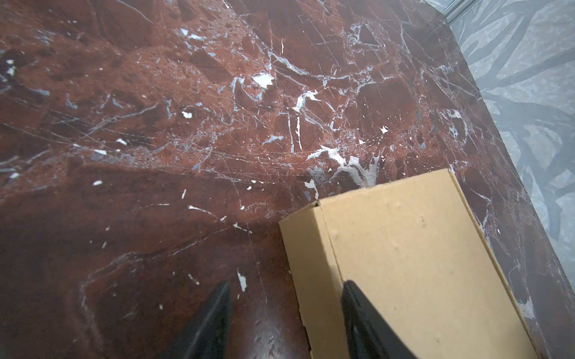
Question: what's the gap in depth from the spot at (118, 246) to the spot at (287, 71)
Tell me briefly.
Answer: Depth difference is 98 mm.

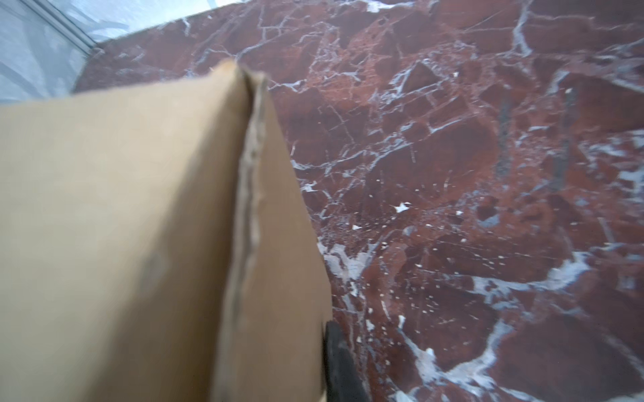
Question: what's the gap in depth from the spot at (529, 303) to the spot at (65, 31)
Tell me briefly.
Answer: Depth difference is 363 mm.

